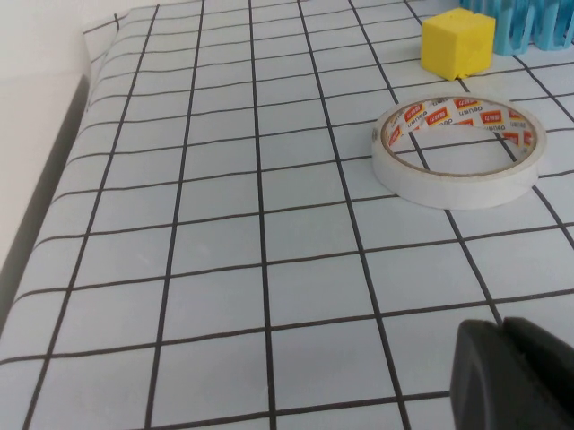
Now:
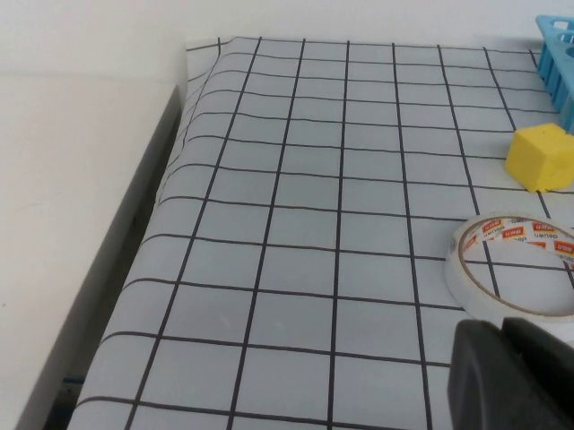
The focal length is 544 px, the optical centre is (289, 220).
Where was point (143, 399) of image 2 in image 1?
[55, 351]
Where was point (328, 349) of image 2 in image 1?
[259, 261]
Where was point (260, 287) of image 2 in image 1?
[179, 220]
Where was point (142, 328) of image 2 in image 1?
[51, 284]
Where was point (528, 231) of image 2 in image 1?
[452, 111]
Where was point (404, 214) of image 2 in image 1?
[324, 126]
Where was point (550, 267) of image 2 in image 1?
[480, 140]
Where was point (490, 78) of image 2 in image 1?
out of view
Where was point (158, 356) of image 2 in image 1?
[70, 307]
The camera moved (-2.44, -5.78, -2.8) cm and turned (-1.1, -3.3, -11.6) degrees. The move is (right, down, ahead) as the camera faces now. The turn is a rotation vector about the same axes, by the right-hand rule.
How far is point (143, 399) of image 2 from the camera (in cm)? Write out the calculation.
In image 1: (55, 351)
Lens distortion: small
Corrected for the turn = (55, 351) rotated by (1.1, 3.3, 11.6) degrees = (72, 292)
Shift in y = 292 - 399 = -107 px
Pixels from centre = 292 - 220 = 72 px
Depth = (focal length * move down - pixels from centre * move ahead) / shift = (544 * (-5.78) - 72 * (-2.8)) / (-107) = (-3144.32 - (-201.6)) / (-107) = -2942.72 / (-107) = 27.5 cm
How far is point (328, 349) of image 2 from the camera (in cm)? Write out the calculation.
In image 1: (259, 261)
Lens distortion: small
Corrected for the turn = (259, 261) rotated by (1.1, 3.3, 11.6) degrees = (284, 247)
Shift in y = 247 - 349 = -102 px
Pixels from centre = 247 - 220 = 27 px
Depth = (focal length * move down - pixels from centre * move ahead) / shift = (544 * (-5.78) - 27 * (-2.8)) / (-102) = (-3144.32 - (-75.6)) / (-102) = -3068.72 / (-102) = 30.1 cm
